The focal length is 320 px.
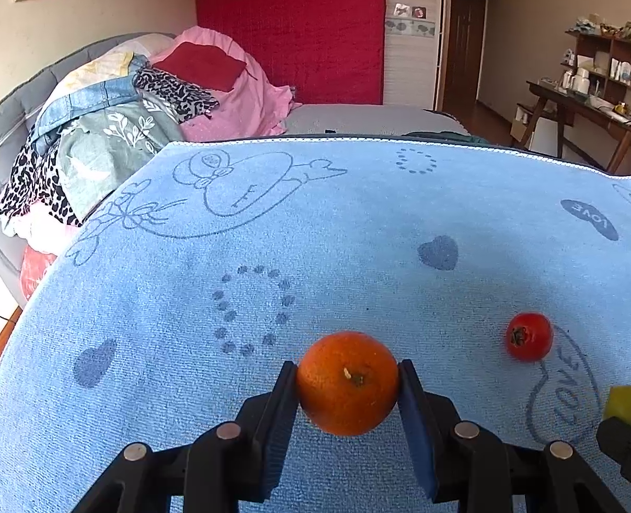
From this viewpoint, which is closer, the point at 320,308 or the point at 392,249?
the point at 320,308

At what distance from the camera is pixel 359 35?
2.36 metres

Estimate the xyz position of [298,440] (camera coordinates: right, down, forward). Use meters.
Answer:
(-0.009, 0.080, 0.125)

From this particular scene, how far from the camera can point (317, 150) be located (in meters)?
0.36

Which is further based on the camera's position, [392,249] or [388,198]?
[388,198]

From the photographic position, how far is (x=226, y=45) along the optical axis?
1615mm

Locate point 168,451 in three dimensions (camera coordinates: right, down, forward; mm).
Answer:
(-44, 54, 73)

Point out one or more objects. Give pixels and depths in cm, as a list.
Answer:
- blue towel [351, 234]: 23.0 cm
- orange [345, 407]: 9.7 cm
- red tomato [529, 336]: 13.7 cm

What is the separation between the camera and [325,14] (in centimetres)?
226.8

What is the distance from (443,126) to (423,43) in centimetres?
168.7

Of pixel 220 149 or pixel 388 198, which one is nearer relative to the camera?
pixel 388 198

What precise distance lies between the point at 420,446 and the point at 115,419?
14.8 cm

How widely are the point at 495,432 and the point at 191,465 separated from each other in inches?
5.25

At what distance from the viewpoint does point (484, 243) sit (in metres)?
0.22

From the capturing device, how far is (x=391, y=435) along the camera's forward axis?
0.12 meters

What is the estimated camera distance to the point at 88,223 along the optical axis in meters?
0.27

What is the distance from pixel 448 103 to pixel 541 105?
7.255 feet

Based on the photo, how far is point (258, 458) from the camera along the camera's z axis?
6.9 cm
